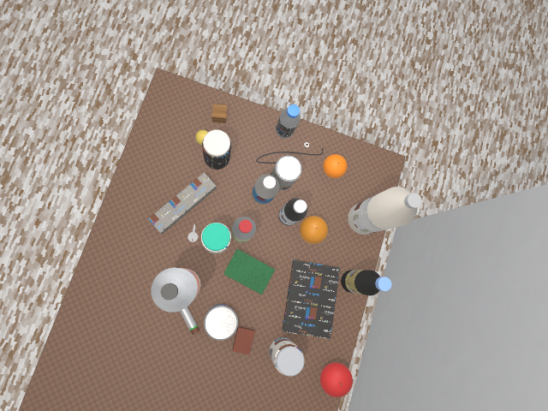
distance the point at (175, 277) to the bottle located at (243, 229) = 8.2 inches
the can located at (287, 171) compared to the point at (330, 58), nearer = the can located at (287, 171)
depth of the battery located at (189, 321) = 41.1 inches
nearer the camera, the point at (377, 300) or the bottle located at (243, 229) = the bottle located at (243, 229)
